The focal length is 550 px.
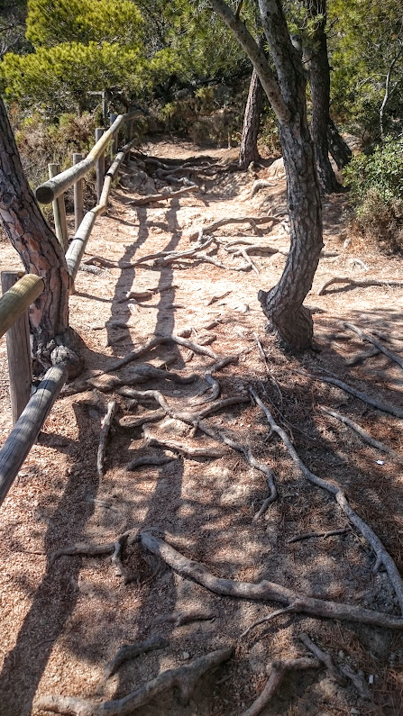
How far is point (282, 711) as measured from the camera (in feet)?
7.22

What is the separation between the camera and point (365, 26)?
7.99 m

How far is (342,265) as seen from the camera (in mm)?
7029

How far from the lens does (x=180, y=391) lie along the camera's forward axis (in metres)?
4.22

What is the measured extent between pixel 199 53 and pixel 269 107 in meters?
2.73

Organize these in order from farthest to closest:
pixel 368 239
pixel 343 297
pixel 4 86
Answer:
pixel 4 86, pixel 368 239, pixel 343 297

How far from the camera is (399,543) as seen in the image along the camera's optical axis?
2.84 meters

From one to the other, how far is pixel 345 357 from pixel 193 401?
1.41 metres

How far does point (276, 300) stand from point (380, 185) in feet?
12.7

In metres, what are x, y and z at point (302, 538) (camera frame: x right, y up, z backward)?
(0.53, -0.95, -2.91)

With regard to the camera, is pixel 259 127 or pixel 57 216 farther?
pixel 259 127

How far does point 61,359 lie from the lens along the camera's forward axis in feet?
13.2

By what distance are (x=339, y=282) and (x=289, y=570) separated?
4.19 meters

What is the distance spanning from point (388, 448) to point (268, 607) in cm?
147

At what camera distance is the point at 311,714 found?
7.12ft

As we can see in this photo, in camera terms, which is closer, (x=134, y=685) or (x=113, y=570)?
(x=134, y=685)

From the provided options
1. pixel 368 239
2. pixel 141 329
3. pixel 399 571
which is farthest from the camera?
pixel 368 239

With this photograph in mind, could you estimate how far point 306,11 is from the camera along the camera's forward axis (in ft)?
25.0

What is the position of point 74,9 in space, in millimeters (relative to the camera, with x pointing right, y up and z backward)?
(-2771, 7607, -12074)

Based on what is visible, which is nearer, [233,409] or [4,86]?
[233,409]

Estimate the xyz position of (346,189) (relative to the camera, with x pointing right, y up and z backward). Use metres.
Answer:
(2.46, 2.86, -9.38)

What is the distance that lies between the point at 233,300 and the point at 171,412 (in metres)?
2.08

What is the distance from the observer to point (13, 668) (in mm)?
2367
